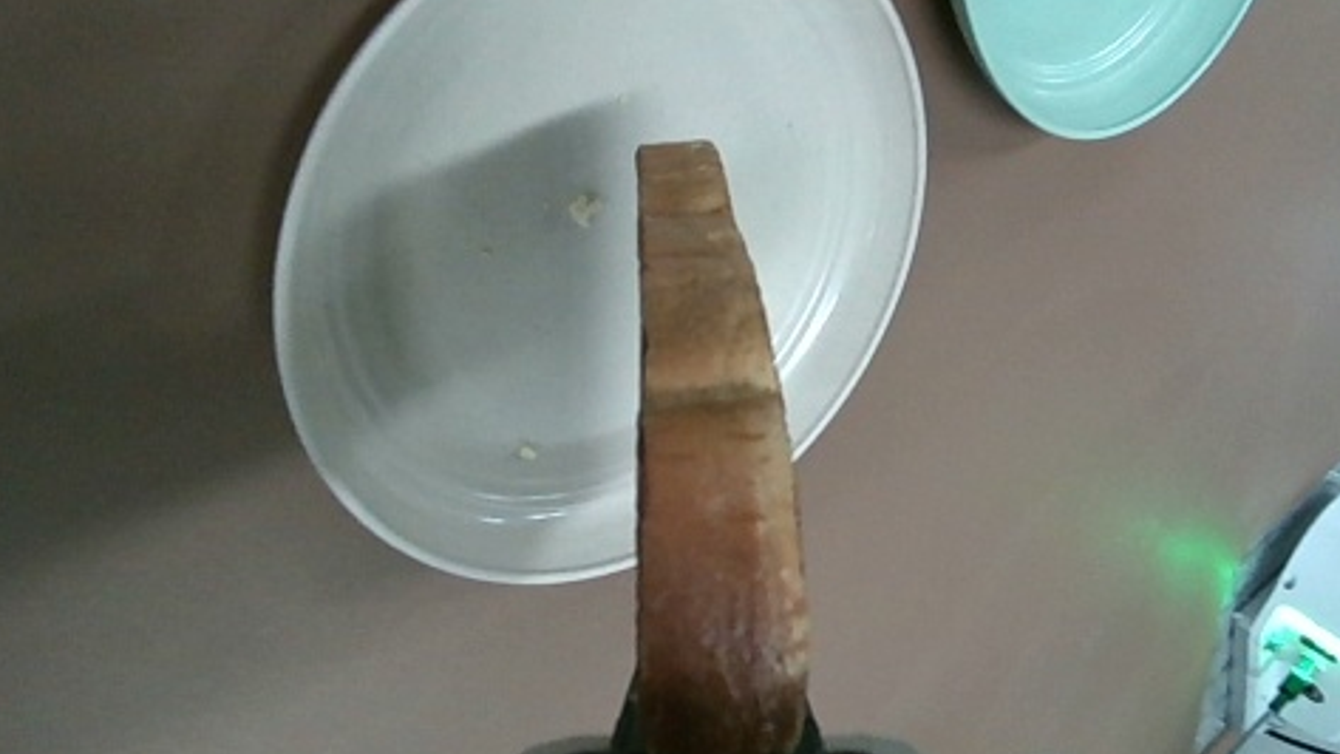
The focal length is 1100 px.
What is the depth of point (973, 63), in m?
0.396
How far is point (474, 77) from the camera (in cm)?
26.7
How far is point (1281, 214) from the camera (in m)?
0.616
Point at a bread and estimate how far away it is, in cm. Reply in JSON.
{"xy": [720, 591], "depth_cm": 11.4}
